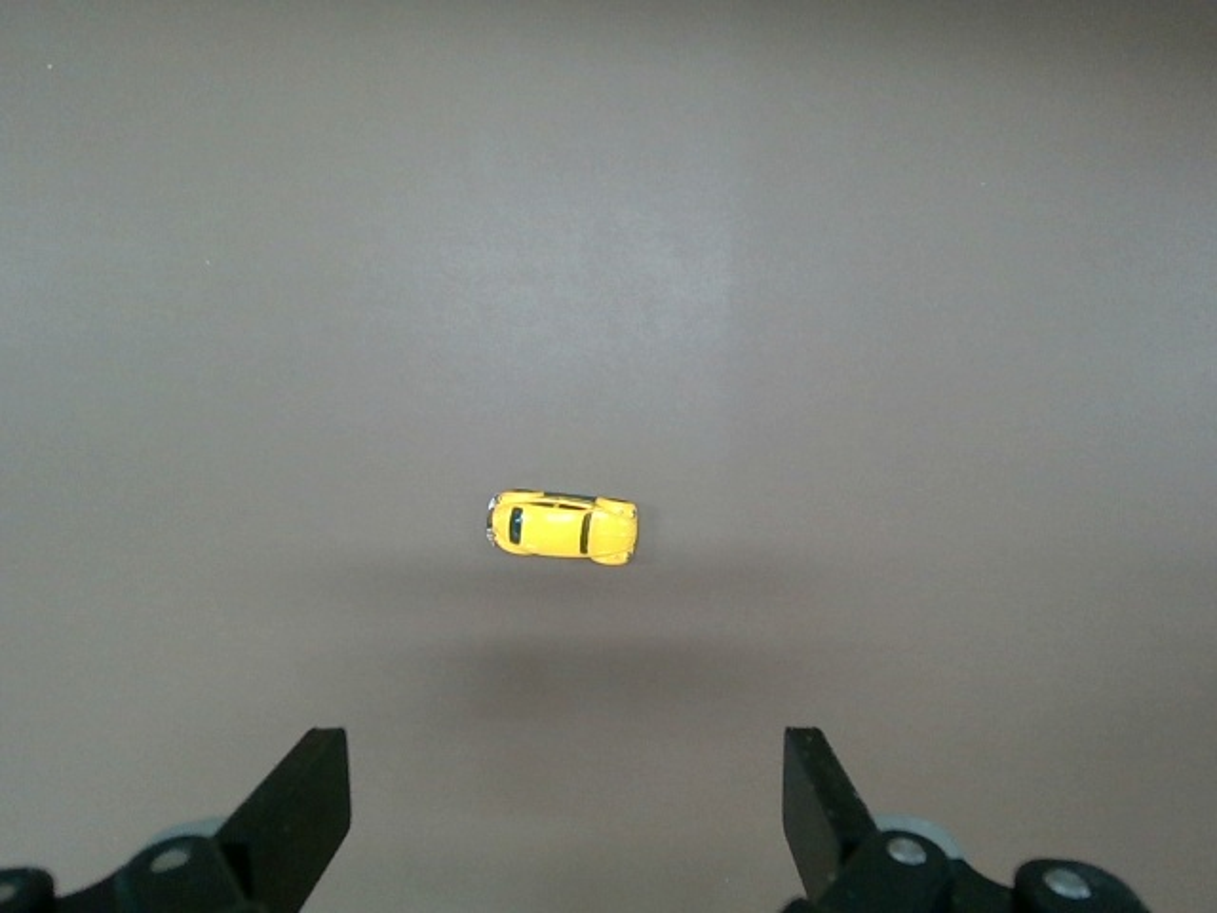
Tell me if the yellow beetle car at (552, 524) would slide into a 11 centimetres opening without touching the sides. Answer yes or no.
Yes
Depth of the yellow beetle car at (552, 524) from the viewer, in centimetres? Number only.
51.7
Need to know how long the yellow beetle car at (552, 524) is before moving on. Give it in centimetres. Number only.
10.8
